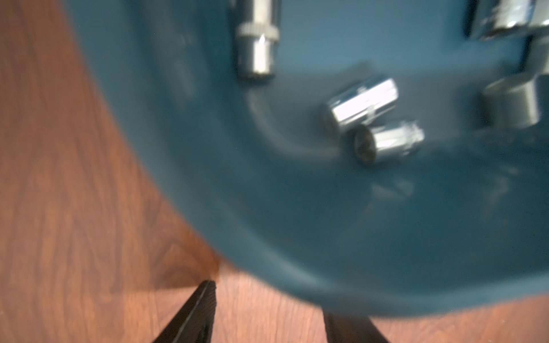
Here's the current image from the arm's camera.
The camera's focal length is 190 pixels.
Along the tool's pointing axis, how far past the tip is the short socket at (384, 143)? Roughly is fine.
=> Around 0.01 meters forward.
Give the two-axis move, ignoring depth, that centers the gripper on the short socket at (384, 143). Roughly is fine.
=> The offset is 0.04 meters right and 0.06 meters up.
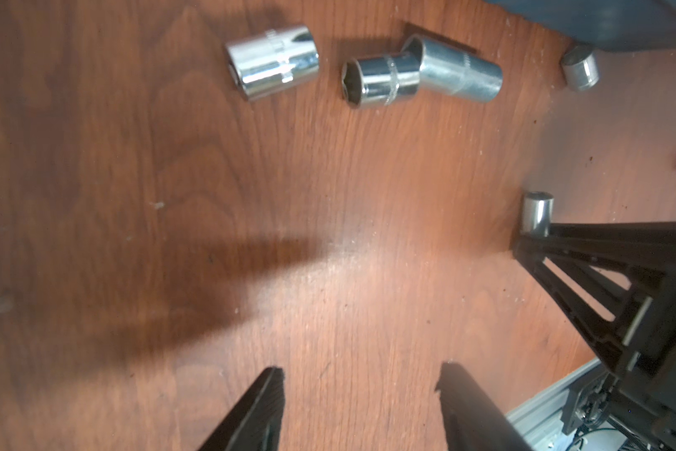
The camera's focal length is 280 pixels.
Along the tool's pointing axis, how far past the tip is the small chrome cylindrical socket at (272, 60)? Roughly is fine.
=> Around 0.03 meters forward.
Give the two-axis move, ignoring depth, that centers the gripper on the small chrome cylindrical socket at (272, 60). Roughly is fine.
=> The offset is 0.03 meters left and 0.09 meters up.
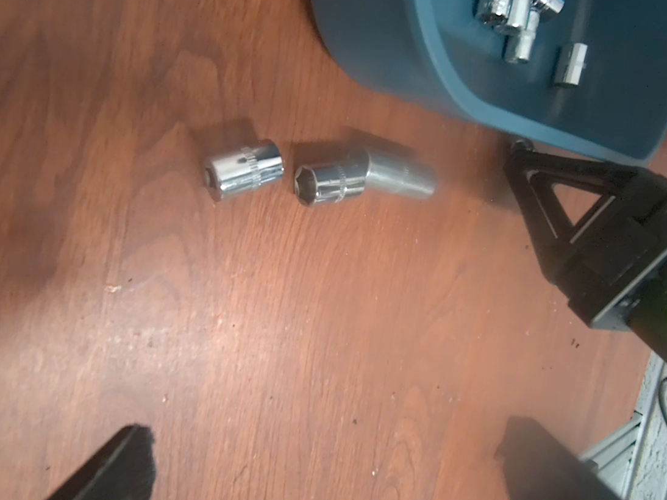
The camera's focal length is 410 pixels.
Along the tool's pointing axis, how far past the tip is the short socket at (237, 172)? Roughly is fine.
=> Around 0.07 meters forward.
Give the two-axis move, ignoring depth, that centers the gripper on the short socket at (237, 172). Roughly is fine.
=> The offset is 0.03 meters left and 0.03 meters up.
